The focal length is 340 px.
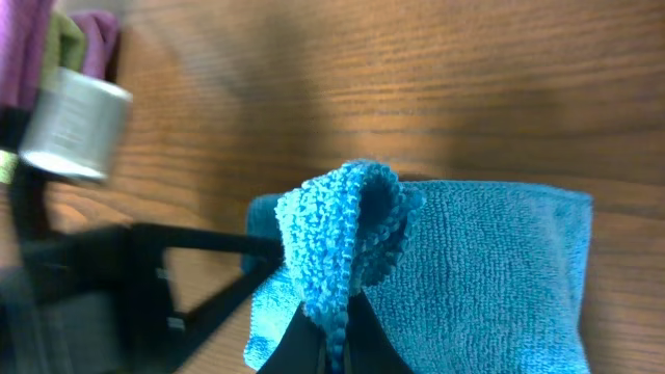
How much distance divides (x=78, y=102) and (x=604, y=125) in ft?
0.745

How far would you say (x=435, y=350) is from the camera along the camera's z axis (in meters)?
0.157

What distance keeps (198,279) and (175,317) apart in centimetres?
10.9

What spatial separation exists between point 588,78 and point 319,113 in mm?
144

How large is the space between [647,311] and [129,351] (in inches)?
8.21

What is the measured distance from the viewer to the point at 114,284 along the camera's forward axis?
116mm

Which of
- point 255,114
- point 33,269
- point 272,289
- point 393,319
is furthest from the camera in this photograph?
point 255,114

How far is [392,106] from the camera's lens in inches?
7.88

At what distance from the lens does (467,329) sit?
5.94 inches

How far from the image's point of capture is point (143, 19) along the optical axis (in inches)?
12.49

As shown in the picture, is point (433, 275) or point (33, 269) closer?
point (33, 269)

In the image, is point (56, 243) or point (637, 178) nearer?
point (56, 243)

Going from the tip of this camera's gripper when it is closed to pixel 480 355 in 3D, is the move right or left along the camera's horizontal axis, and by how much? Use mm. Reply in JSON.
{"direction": "right", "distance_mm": 66}

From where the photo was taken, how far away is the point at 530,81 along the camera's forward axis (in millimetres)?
171

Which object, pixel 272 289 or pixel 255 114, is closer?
pixel 272 289

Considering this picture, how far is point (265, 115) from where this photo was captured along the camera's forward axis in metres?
0.239

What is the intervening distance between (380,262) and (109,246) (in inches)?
3.62

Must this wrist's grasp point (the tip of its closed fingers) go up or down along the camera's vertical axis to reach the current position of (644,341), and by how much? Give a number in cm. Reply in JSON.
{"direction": "down", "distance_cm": 3.0}

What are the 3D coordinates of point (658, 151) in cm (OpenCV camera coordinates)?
(14.3, -1.5, 14.6)

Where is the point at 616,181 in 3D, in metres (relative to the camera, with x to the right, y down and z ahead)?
(0.129, -0.002, 0.150)

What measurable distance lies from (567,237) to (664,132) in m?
0.062

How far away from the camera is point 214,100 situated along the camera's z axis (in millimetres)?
262

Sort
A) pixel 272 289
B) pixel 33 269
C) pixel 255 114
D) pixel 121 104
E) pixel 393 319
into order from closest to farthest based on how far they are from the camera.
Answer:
pixel 33 269
pixel 121 104
pixel 393 319
pixel 272 289
pixel 255 114

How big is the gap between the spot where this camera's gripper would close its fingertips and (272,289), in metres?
0.101

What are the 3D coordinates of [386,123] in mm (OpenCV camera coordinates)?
(34, -37, 201)

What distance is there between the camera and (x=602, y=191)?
0.152 meters

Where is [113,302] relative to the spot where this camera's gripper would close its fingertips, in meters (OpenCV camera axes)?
(-0.075, 0.006, 0.022)
